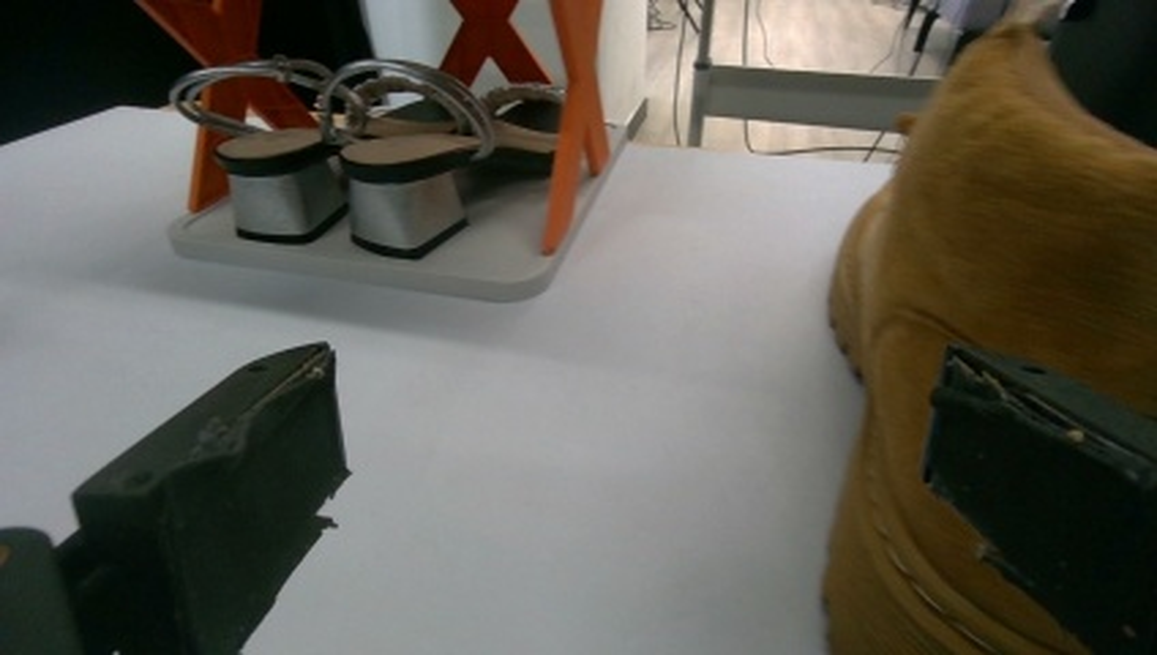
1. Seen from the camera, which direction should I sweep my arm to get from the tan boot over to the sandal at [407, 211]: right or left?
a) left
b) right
a) left
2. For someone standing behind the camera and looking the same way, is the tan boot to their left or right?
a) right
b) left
a) right
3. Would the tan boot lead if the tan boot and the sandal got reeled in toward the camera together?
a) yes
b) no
a) yes
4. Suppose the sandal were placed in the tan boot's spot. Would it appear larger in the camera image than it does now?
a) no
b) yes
b) yes
